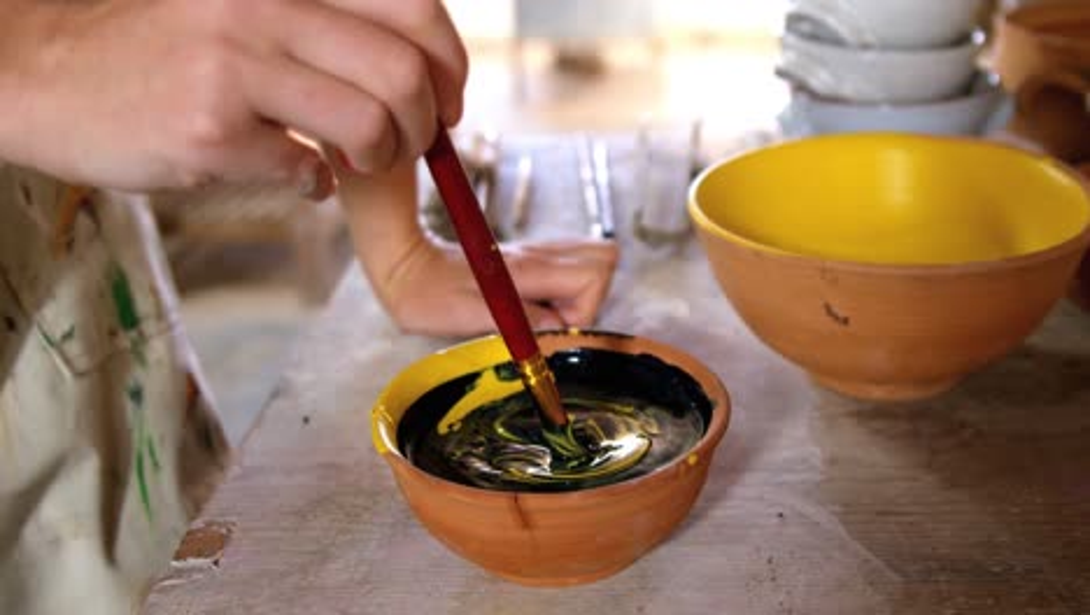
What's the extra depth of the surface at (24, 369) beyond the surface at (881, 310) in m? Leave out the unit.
0.116
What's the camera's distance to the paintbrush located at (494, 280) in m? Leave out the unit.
0.625
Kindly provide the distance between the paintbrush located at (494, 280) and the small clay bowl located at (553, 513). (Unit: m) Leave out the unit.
0.110
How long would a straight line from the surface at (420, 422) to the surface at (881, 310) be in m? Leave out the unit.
0.186
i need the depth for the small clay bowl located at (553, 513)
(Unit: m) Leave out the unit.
0.553
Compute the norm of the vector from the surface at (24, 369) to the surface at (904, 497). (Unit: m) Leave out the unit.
0.404
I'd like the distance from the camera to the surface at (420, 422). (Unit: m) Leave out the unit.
0.625
